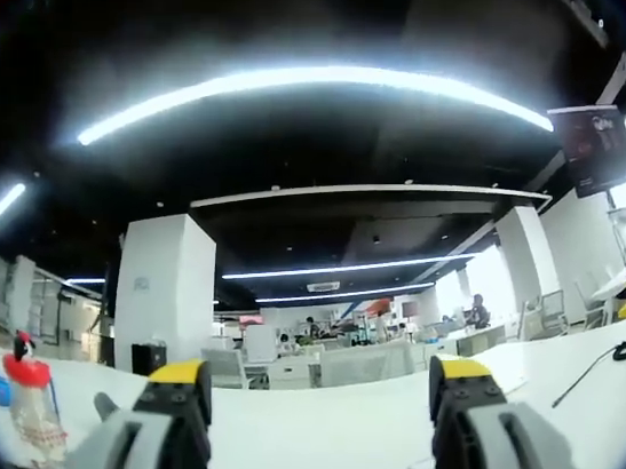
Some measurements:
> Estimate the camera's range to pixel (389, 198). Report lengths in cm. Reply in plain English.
The camera sees pixel (389, 198) at a depth of 342cm.
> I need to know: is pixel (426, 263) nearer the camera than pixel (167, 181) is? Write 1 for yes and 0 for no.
0
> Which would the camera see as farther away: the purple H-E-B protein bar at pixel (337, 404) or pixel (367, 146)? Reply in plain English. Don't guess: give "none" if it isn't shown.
none
